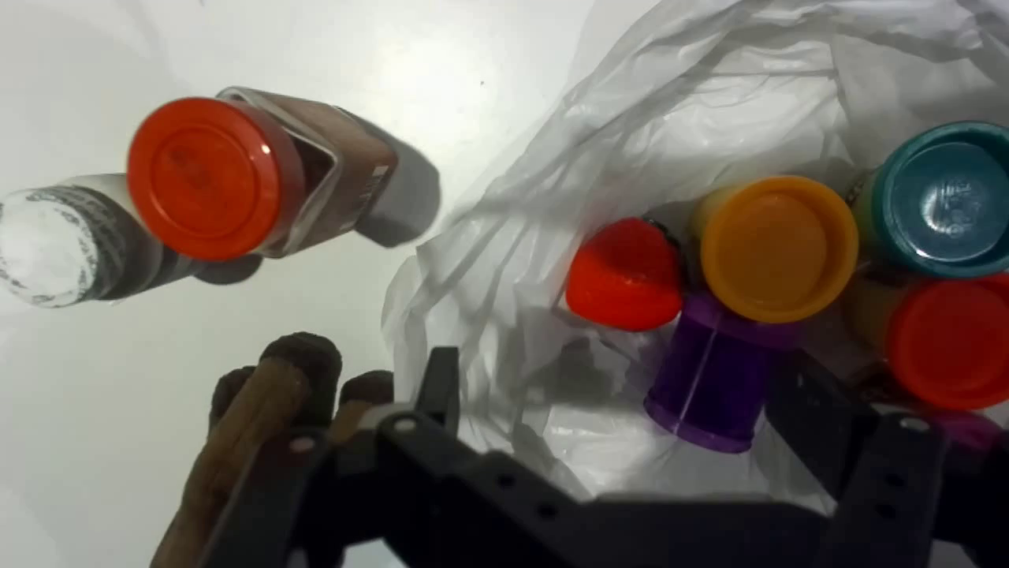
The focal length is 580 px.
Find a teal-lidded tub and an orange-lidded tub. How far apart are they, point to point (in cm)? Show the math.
Teal-lidded tub: pixel (951, 197), depth ~ 19.4 cm
Orange-lidded tub: pixel (776, 248), depth ~ 20.3 cm
Gap across the image ~ 5.7 cm
Depth gap = 20.3 - 19.4 = 0.9 cm
Straight-line distance = sqrt(gap across the image**2 + depth gap**2) = sqrt(5.7**2 + 0.9**2) = 5.8 cm
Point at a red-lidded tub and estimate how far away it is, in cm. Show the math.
Location: (958, 343)
Opposite edges: (926, 401), (927, 281)
Apparent size = sqrt((927 - 926)**2 + (401 - 281)**2) = 120 px
Real size ~ 4.4 cm
Depth = focal length * real size / apparent size = 580 * 4.4 / 120 = 21.3 cm
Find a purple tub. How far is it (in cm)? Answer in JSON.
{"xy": [713, 379], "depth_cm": 22.8}
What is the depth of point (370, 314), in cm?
27.6
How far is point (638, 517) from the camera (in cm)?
9.0
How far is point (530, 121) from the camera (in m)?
0.25
